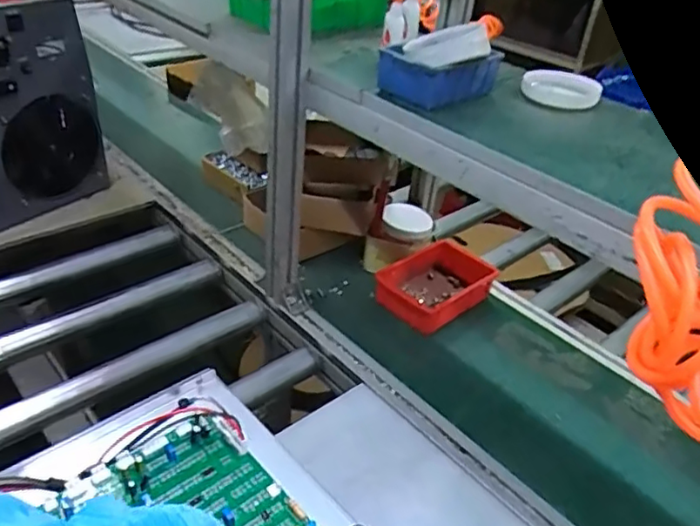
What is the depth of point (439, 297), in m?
1.042
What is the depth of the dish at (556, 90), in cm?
82.1
